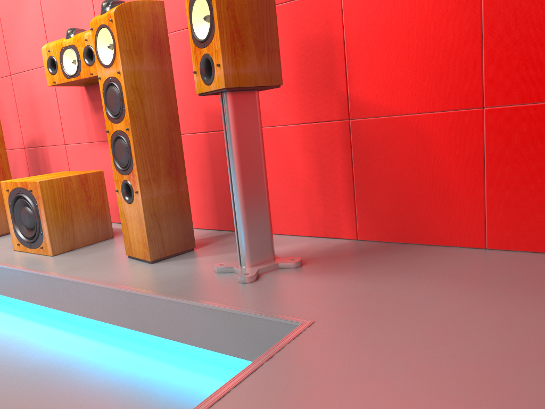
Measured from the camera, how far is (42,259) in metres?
2.19

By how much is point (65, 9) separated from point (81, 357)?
2059 mm

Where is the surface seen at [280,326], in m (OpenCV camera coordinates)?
(0.02, 0.33, 1.28)

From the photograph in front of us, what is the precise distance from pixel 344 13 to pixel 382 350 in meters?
1.31

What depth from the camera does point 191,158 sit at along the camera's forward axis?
2.43 metres

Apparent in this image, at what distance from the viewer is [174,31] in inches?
91.6

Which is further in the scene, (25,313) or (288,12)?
(25,313)

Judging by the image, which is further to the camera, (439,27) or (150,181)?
(150,181)

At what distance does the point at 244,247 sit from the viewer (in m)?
1.67

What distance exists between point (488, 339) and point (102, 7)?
1.74 metres

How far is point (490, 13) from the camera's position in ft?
5.06

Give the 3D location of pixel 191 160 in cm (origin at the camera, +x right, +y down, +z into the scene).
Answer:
(-42, -23, 243)

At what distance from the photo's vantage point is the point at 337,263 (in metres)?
1.71

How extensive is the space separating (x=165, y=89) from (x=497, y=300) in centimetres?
143

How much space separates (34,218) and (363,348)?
1.82 metres

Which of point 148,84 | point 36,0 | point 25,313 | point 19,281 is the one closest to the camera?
point 148,84

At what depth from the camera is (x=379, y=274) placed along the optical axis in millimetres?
1548

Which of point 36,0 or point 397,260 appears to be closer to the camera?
point 397,260

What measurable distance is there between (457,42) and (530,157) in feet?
1.50

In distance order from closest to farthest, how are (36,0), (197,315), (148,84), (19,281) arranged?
(197,315) < (148,84) < (19,281) < (36,0)

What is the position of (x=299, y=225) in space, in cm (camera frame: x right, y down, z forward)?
(12, 10, 213)

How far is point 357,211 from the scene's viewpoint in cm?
196

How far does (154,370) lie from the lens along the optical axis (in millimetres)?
1572
